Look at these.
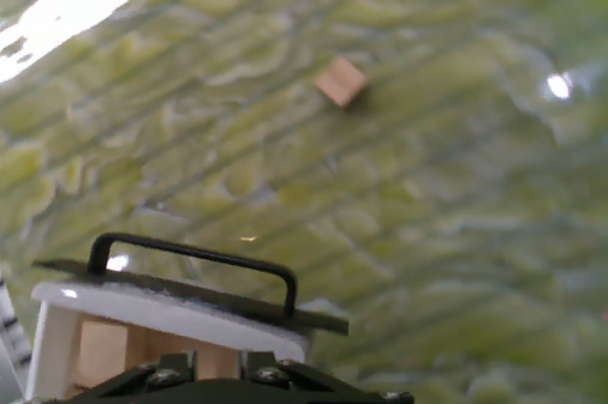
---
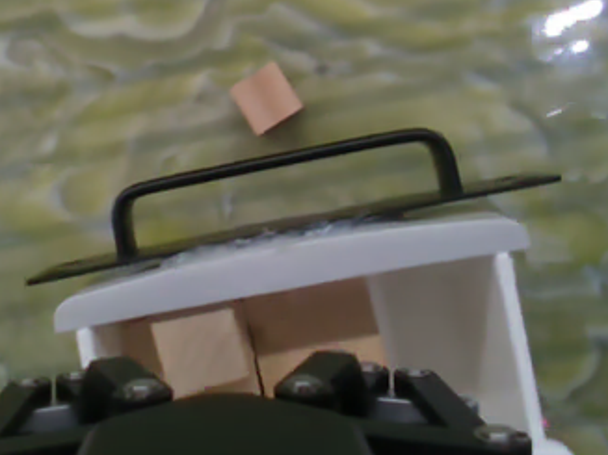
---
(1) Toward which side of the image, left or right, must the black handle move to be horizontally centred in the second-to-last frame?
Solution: Right.
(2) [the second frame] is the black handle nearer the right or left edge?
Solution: Right.
